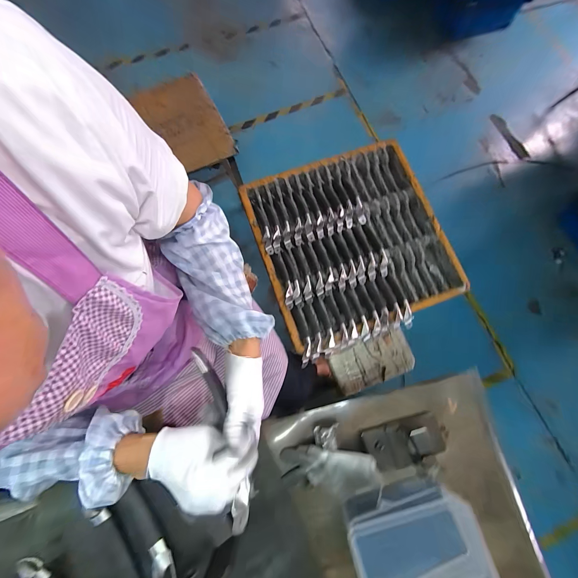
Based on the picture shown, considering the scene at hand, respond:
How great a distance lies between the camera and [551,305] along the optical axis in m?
1.330

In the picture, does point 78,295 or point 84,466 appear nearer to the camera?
point 78,295

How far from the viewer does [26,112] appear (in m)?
0.133

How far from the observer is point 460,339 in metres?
1.304

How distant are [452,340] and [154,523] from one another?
1.414 metres

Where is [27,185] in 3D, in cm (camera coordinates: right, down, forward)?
(-15.6, -6.1, 14.9)

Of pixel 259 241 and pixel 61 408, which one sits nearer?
pixel 61 408

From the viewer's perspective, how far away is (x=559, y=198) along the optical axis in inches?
53.76

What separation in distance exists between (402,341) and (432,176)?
1195 millimetres

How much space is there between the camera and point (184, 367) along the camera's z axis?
48.8 cm

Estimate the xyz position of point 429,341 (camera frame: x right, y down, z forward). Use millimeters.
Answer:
(753, 281, 1345)

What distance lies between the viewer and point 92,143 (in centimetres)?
15.8

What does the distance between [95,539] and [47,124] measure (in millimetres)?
577

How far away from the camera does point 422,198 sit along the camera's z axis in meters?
0.794

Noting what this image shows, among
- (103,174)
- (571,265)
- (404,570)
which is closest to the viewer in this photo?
(103,174)

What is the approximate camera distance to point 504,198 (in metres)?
1.486

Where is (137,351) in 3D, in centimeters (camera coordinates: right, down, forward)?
(-17.8, 7.4, 29.5)

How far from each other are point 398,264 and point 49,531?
0.938 metres

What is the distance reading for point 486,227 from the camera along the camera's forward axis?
1503mm

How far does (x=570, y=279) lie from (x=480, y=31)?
1889 millimetres

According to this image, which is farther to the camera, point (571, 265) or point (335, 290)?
point (571, 265)

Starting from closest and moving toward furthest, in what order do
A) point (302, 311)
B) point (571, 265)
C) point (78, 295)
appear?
point (78, 295) → point (302, 311) → point (571, 265)

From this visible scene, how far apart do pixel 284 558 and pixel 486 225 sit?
71.21 inches
